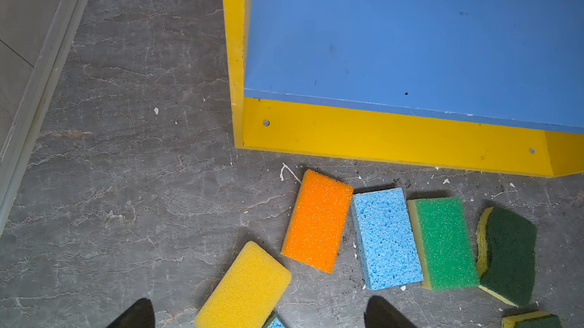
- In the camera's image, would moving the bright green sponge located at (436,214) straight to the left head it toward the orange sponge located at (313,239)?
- Yes.
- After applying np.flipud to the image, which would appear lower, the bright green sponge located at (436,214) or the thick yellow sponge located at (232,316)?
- The bright green sponge.
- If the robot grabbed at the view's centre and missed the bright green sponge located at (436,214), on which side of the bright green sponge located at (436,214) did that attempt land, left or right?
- Left.
